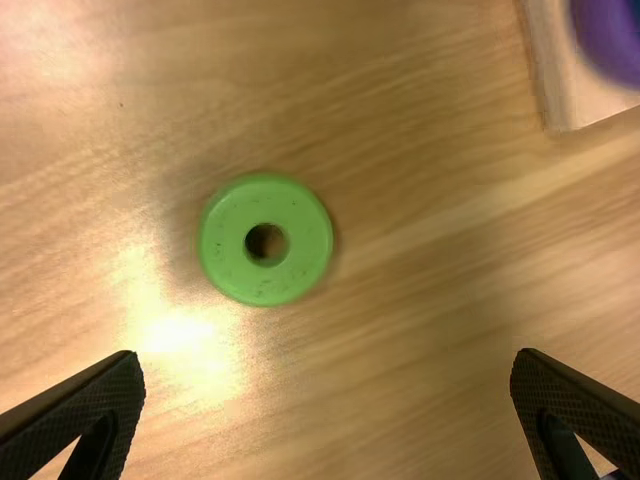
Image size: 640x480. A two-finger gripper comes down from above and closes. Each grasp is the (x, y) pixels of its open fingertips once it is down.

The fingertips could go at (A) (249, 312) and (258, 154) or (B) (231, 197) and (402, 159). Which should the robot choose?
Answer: A

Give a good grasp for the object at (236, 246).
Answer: [[175, 253], [350, 221]]

